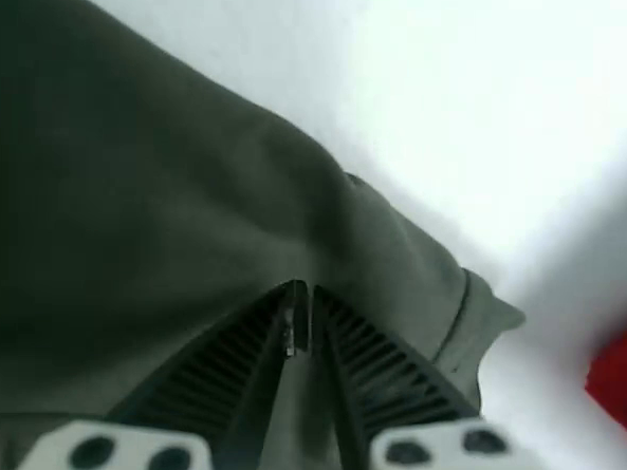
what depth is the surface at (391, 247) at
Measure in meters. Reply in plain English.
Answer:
The depth of the surface at (391, 247) is 0.134m.
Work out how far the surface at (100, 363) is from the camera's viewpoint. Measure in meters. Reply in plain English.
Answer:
The depth of the surface at (100, 363) is 0.154m.
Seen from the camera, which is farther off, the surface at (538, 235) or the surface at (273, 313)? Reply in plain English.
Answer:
Out of the surface at (538, 235) and the surface at (273, 313), the one further from the camera is the surface at (538, 235).
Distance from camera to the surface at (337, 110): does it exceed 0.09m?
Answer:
Yes
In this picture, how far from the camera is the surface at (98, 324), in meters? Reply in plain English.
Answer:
The camera is separated from the surface at (98, 324) by 0.150m.
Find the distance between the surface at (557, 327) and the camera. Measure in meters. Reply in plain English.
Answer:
The depth of the surface at (557, 327) is 0.156m.
